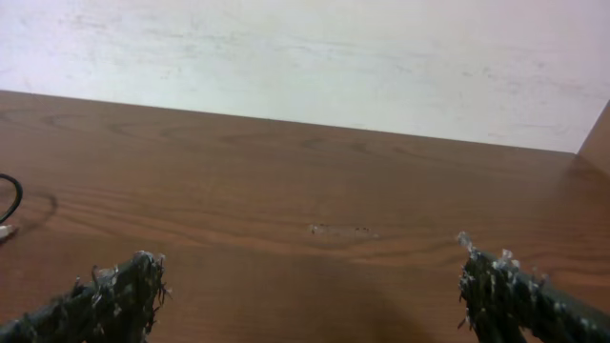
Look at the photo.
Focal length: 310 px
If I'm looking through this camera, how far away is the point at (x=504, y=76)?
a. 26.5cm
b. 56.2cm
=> b.
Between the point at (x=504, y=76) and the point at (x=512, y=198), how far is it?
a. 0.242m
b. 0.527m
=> a.
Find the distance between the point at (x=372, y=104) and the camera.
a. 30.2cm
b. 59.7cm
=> b.
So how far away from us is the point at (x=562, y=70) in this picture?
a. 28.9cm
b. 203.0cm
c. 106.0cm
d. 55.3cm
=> d.
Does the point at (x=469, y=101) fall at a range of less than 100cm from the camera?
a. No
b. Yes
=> b.
